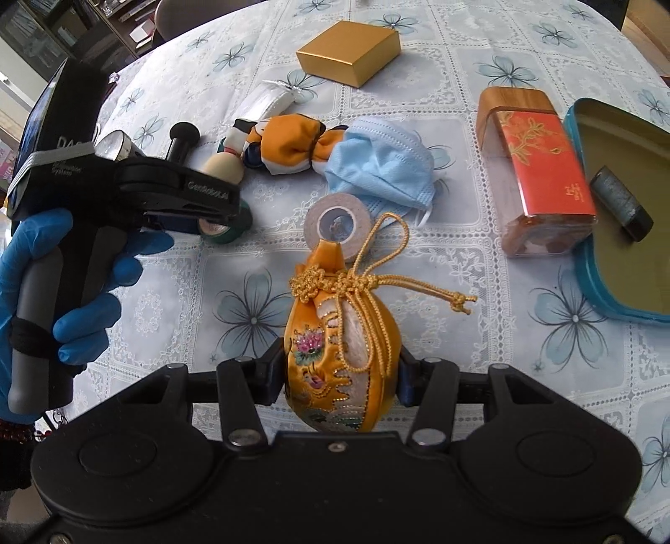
How much larger is the depth of the spot at (x=169, y=86) than that of the spot at (x=545, y=463)? Measure in metres. Leave out the unit. Answer: 0.381
From this vantage point, how far off is the spot at (x=373, y=39)? Measure in metres. Leave out the unit. Answer: 0.276
please estimate depth for the spot at (x=179, y=85)
Measure in metres. Leave out the unit. Answer: 0.413
Could you estimate how much farther the spot at (x=262, y=283) is from the camera than the spot at (x=313, y=369)? Measure in metres. Leave out the unit. Answer: 0.144
